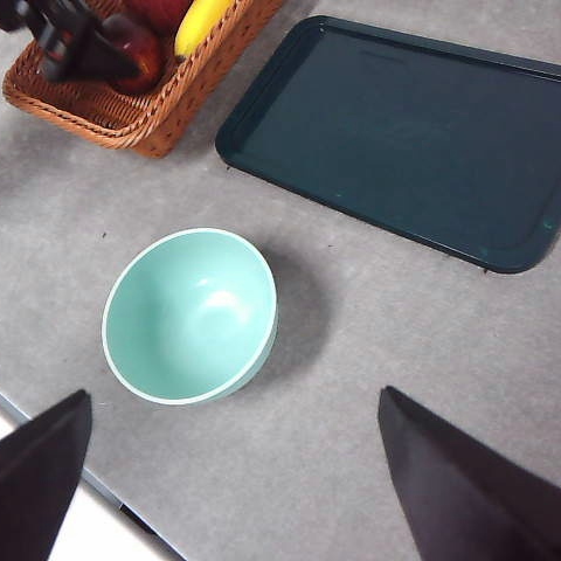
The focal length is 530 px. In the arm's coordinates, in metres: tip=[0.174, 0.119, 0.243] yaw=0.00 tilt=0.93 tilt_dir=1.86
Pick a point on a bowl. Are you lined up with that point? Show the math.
Bowl: pixel (191, 312)
Spot straight below the gripper: (370, 507)
Offset right in the picture ≈ -0.112 m
Offset up in the picture ≈ 0.133 m
Picture right, in the arm's axes = (cos(yaw), sin(yaw)) = (cos(0.00), sin(0.00)) = (1.000, 0.000)
Picture up, in the arm's axes = (-sin(yaw), cos(yaw)) = (0.000, 1.000)
Move = offset right * picture right + offset up * picture up = -0.112 * (1.000, 0.000) + 0.133 * (0.000, 1.000) = (-0.112, 0.133) m
Target = tip + move = (0.174, 0.119) + (-0.112, 0.133) = (0.062, 0.252) m
Distance to move = sqrt((-0.112)^2 + 0.133^2) = 0.174 m
Lined up (within 0.02 m)? 0.174 >= 0.02, so no
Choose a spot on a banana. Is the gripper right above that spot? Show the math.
Banana: pixel (193, 35)
Spot straight below the gripper: (370, 507)
Offset right in the picture ≈ -0.098 m
Offset up in the picture ≈ 0.370 m
Picture right, in the arm's axes = (cos(yaw), sin(yaw)) = (cos(0.00), sin(0.00)) = (1.000, 0.000)
Picture up, in the arm's axes = (-sin(yaw), cos(yaw)) = (0.000, 1.000)
Move = offset right * picture right + offset up * picture up = -0.098 * (1.000, 0.000) + 0.370 * (0.000, 1.000) = (-0.098, 0.370) m
Target = tip + move = (0.174, 0.119) + (-0.098, 0.370) = (0.076, 0.489) m
Distance to move = sqrt((-0.098)^2 + 0.370^2) = 0.383 m
Lined up (within 0.02 m)? 0.383 >= 0.02, so no
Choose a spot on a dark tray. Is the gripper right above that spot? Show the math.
Dark tray: pixel (461, 149)
Spot straight below the gripper: (370, 507)
Offset right in the picture ≈ 0.092 m
Offset up in the picture ≈ 0.232 m
Picture right, in the arm's axes = (cos(yaw), sin(yaw)) = (cos(0.00), sin(0.00)) = (1.000, 0.000)
Picture up, in the arm's axes = (-sin(yaw), cos(yaw)) = (0.000, 1.000)
Move = offset right * picture right + offset up * picture up = 0.092 * (1.000, 0.000) + 0.232 * (0.000, 1.000) = (0.092, 0.232) m
Target = tip + move = (0.174, 0.119) + (0.092, 0.232) = (0.266, 0.351) m
Distance to move = sqrt(0.092^2 + 0.232^2) = 0.250 m
Lined up (within 0.02 m)? 0.250 >= 0.02, so no
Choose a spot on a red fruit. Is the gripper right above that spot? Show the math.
Red fruit: pixel (123, 32)
Spot straight below the gripper: (370, 507)
Offset right in the picture ≈ -0.161 m
Offset up in the picture ≈ 0.386 m
Picture right, in the arm's axes = (cos(yaw), sin(yaw)) = (cos(0.00), sin(0.00)) = (1.000, 0.000)
Picture up, in the arm's axes = (-sin(yaw), cos(yaw)) = (0.000, 1.000)
Move = offset right * picture right + offset up * picture up = -0.161 * (1.000, 0.000) + 0.386 * (0.000, 1.000) = (-0.161, 0.386) m
Target = tip + move = (0.174, 0.119) + (-0.161, 0.386) = (0.013, 0.505) m
Distance to move = sqrt((-0.161)^2 + 0.386^2) = 0.418 m
Lined up (within 0.02 m)? 0.418 >= 0.02, so no
